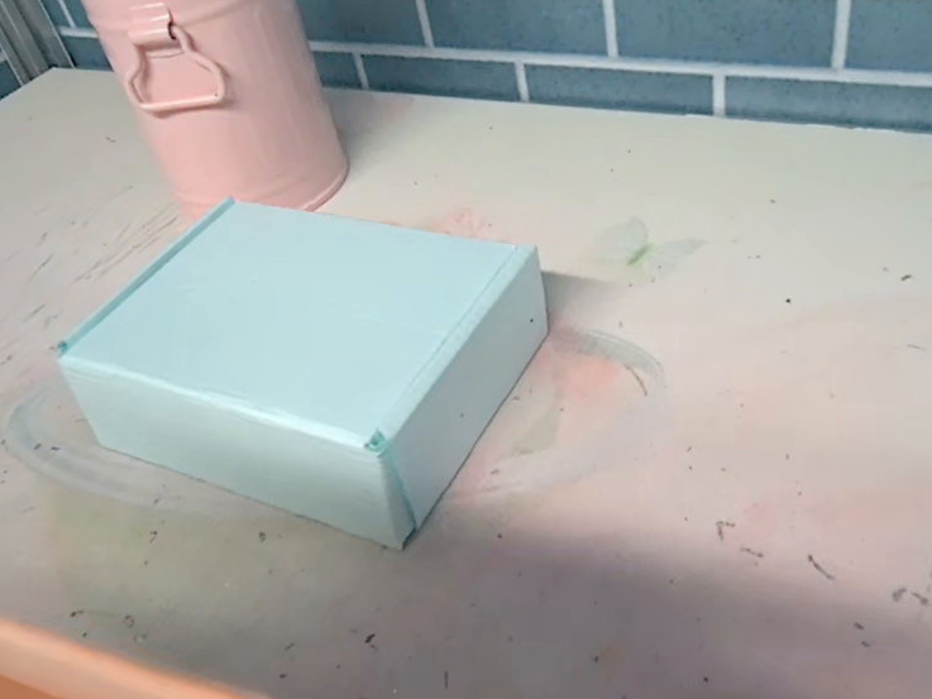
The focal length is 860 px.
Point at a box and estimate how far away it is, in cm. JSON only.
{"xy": [305, 360], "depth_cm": 29.2}
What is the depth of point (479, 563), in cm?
27.6
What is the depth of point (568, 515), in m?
0.284
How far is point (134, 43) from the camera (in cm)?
37.5
